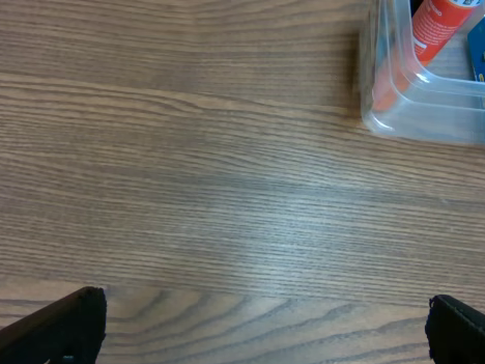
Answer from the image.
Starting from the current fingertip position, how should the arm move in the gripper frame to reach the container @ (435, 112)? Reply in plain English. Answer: 12.1 centimeters right, 1.6 centimeters up and 16.6 centimeters forward to reach the container.
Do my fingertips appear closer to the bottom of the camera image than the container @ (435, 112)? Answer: Yes.
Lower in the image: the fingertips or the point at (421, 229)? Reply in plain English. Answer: In the image, the fingertips appear lower than the point at (421, 229).
